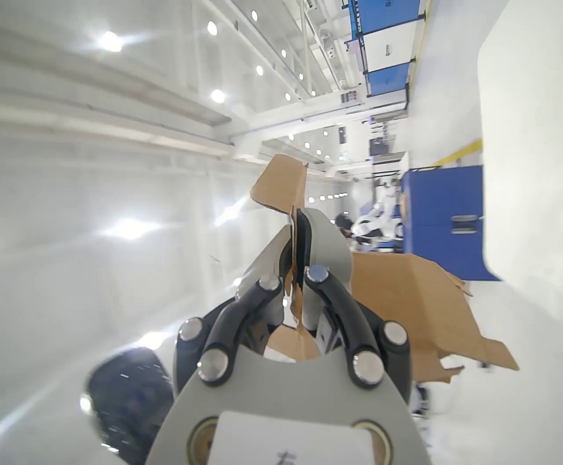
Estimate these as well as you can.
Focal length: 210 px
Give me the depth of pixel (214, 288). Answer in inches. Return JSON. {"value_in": 165.6}
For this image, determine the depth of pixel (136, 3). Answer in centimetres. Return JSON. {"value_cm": 230.6}
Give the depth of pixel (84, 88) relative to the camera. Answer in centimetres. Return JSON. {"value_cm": 234.4}
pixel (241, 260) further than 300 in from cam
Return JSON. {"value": false}
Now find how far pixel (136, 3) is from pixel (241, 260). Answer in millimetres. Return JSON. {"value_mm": 4515}
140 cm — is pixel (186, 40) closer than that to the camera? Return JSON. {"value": false}
